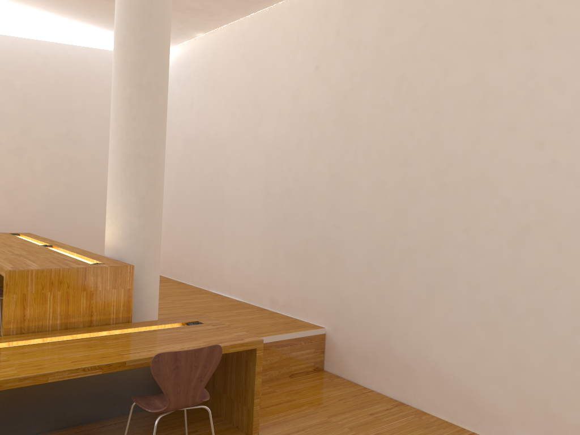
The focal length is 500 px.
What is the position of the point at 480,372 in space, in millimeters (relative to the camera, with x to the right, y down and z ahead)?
(1250, 1019, 3303)

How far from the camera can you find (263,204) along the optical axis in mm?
5268

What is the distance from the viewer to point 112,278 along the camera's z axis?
3269mm

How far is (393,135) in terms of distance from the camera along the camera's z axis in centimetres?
392

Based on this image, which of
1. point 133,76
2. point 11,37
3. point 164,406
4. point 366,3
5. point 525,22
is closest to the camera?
point 164,406

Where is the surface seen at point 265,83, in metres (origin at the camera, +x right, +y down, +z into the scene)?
(-0.26, -1.41, 5.30)

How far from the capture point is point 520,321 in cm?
310

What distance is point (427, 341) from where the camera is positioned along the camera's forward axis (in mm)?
3626

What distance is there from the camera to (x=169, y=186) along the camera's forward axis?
7043 mm

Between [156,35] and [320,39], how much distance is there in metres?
1.55

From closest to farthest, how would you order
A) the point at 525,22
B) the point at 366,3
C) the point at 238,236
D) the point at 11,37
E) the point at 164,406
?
the point at 164,406 < the point at 525,22 < the point at 366,3 < the point at 238,236 < the point at 11,37

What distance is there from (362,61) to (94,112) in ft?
13.3

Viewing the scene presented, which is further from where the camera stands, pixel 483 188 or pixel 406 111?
pixel 406 111

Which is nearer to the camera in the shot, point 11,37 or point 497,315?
point 497,315

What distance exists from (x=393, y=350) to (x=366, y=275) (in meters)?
0.63

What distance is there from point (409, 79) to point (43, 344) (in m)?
3.05

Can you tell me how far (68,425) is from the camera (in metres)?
3.08

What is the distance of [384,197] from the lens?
157 inches

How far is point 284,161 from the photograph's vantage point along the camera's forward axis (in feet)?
16.4

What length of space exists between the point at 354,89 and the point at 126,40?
186cm

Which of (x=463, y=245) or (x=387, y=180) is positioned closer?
(x=463, y=245)

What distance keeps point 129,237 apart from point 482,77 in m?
2.75

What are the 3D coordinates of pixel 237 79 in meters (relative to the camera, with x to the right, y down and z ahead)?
(-0.60, -1.58, 5.73)
